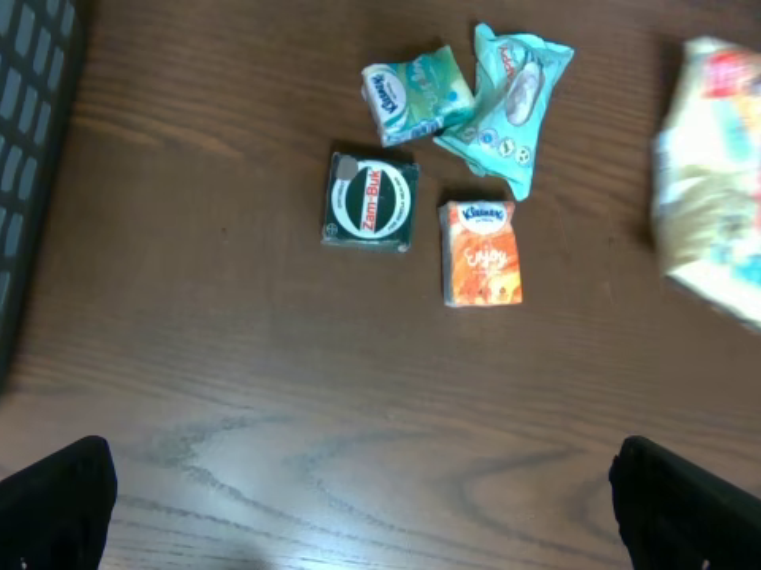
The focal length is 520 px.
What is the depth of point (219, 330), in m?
0.37
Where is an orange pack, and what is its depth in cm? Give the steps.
Pixel: (479, 244)
Edges: (477, 201), (483, 304)
Size in pixels = √((483 − 477)² + (304 − 201)²) = 103 px
Physical size ≈ 7.2 cm
Depth = focal length × physical size / size in pixels = 520 × 7.2 / 103 = 36.3 cm
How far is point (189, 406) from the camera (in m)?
0.36
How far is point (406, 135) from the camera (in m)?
0.36
